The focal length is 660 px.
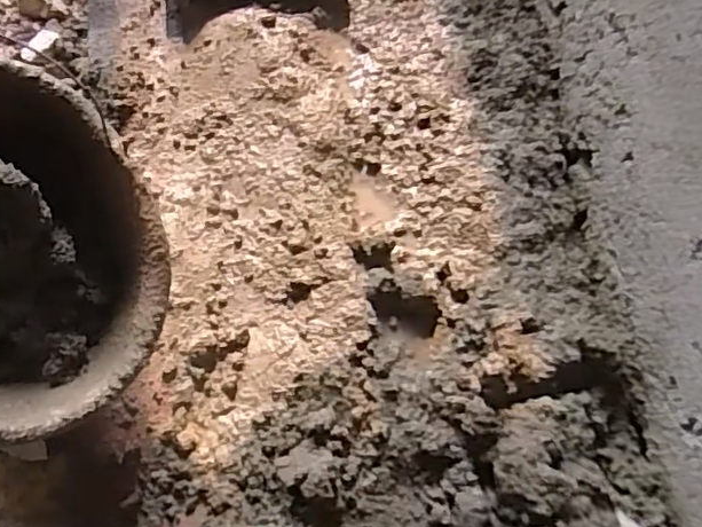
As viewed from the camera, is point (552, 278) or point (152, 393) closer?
point (152, 393)

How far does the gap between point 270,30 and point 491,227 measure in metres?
0.313

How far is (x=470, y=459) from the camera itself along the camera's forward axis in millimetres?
657

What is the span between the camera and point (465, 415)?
64.7 cm

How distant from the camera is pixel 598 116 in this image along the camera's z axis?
721 millimetres

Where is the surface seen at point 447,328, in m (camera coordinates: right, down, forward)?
(0.083, 0.059, 0.686)

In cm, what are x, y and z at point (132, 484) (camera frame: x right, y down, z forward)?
(-20.8, 20.7, 61.4)

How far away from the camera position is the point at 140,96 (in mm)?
709

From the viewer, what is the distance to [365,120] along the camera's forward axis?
2.398ft

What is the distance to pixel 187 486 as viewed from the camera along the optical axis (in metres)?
0.634

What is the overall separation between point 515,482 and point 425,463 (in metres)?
0.073

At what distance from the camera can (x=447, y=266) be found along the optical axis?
69.2cm

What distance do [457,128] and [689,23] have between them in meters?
0.210

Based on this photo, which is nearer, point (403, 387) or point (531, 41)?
point (403, 387)

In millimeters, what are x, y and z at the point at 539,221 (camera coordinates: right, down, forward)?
(177, -46, 725)

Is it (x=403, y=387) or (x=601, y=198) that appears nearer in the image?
(x=403, y=387)

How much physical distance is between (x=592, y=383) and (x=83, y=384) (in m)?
0.470

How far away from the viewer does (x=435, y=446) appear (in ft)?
2.117

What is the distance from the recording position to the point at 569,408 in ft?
2.241

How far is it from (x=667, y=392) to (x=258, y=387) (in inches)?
13.95

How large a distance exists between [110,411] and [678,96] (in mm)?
577
